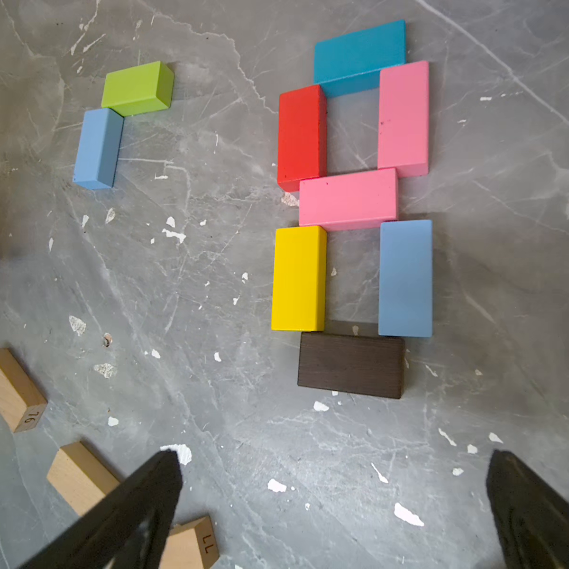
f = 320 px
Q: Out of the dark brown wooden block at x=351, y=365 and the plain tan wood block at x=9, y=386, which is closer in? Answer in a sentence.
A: Checking the dark brown wooden block at x=351, y=365 against the plain tan wood block at x=9, y=386, the one with less depth is the dark brown wooden block.
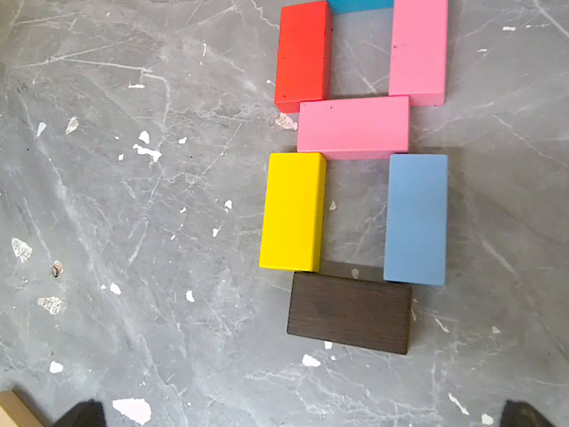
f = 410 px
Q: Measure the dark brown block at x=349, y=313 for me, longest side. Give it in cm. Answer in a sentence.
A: At full length, the dark brown block at x=349, y=313 measures close to 5.8 cm.
